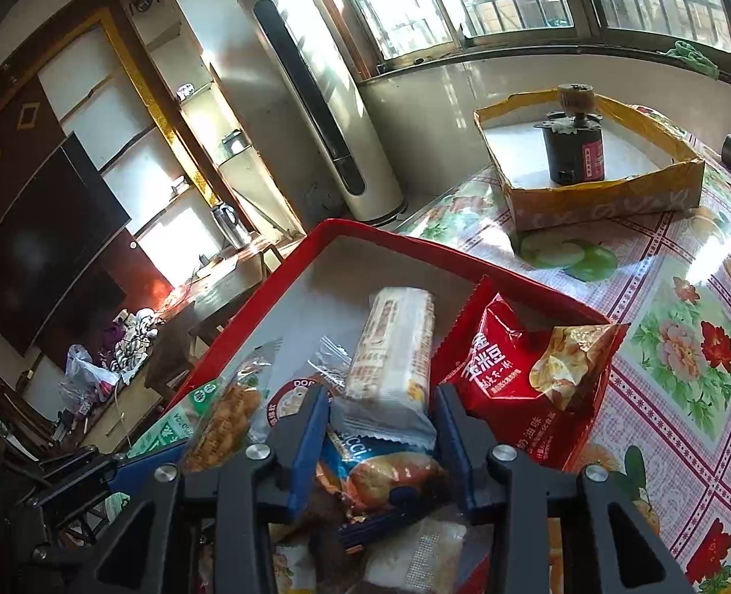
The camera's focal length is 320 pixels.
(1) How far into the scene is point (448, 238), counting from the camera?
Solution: About 24.9 cm from the camera.
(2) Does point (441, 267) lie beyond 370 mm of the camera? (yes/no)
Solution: no
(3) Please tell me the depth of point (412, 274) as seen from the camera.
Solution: Maybe 19.0 cm.
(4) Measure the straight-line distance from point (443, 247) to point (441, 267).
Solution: Straight line: 1.3 cm.
